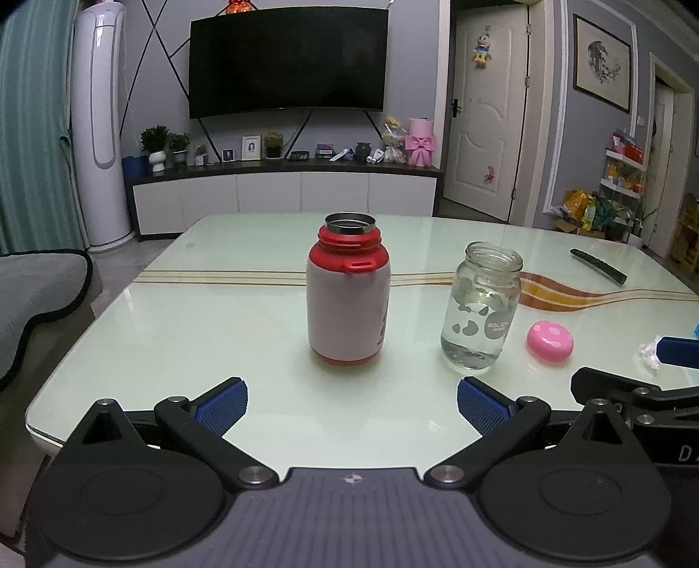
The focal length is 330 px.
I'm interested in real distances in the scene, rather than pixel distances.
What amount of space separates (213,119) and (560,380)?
2165mm

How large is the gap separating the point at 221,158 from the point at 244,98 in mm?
434

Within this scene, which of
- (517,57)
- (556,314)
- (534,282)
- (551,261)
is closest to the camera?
(556,314)

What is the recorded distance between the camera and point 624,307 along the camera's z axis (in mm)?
443

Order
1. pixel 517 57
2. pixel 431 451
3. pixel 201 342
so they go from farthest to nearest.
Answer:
pixel 517 57 > pixel 201 342 > pixel 431 451

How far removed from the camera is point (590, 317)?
0.42 m

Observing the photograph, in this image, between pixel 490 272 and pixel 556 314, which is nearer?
pixel 490 272

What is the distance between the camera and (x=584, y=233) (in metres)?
1.86

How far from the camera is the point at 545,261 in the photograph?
22.90 inches

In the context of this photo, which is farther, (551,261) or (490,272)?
(551,261)

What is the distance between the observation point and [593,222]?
183.2 centimetres

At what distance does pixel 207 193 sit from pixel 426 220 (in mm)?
1436

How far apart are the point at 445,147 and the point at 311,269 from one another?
2.84m

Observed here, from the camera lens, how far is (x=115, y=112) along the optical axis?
4.607 ft

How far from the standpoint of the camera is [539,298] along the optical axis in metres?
0.46

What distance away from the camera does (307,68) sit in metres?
1.49

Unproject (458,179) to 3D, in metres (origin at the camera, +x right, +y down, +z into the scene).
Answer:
(0.940, -1.087, 2.650)

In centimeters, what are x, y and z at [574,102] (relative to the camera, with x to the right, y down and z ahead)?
(158.9, -142.7, 158.9)

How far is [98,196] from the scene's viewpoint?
1521 millimetres

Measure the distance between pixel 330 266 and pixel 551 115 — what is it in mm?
2369

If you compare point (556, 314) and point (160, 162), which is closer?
point (556, 314)

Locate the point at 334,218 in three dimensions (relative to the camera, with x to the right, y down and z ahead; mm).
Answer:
(-15, -73, 277)

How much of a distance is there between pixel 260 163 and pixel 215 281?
4.954 ft
